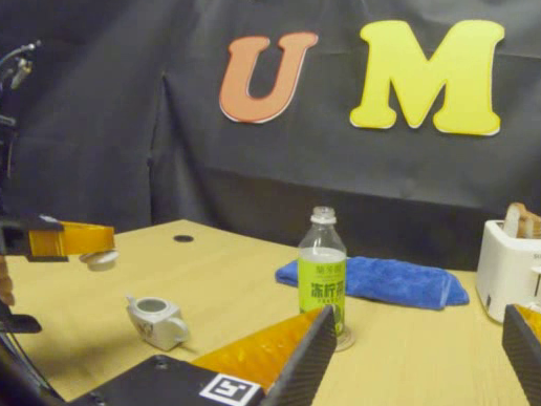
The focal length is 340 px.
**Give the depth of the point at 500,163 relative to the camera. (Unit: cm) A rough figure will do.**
around 53 centimeters

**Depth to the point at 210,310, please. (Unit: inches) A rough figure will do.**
around 20 inches

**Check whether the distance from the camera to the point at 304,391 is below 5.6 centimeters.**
no

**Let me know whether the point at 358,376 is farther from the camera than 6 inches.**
yes

